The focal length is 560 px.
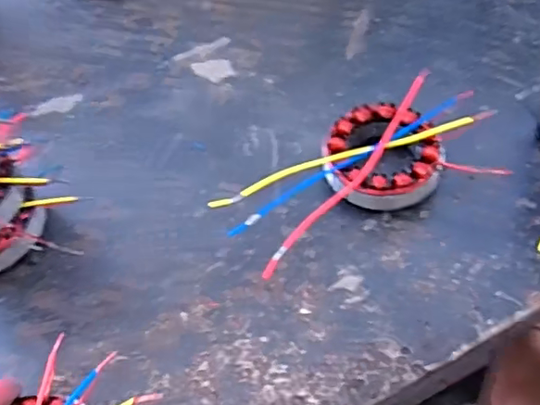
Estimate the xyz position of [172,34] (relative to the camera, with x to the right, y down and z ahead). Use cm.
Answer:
(-9.7, -16.7, 56.0)

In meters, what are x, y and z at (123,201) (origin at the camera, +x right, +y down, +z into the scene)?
(-0.116, -0.001, 0.445)

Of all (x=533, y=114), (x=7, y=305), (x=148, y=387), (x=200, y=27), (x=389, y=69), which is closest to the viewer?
(x=148, y=387)

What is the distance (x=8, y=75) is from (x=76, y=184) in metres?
0.163

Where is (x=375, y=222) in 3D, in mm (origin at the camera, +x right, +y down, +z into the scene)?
(79, 15, 417)

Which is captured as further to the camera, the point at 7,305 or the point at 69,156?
the point at 69,156

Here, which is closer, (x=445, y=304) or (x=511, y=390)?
(x=445, y=304)

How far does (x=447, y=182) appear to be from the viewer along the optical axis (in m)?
0.427

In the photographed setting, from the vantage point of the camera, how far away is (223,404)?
34.8 cm

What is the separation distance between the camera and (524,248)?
1.285 feet

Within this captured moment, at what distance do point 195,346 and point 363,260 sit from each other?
0.130 metres

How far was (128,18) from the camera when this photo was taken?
578 millimetres

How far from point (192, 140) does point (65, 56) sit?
17.5 cm

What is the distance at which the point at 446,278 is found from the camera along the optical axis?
1.261ft

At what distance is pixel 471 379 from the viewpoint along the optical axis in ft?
2.309

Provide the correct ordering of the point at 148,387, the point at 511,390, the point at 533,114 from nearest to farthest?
1. the point at 148,387
2. the point at 533,114
3. the point at 511,390

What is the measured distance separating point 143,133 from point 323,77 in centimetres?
16.8

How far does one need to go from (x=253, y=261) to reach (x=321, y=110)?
15.5cm

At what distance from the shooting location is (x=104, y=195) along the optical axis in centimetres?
44.8

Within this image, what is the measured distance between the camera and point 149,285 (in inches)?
15.64

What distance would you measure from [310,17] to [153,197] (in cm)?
24.6

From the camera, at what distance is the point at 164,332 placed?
378 millimetres

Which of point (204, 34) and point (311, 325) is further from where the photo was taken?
point (204, 34)
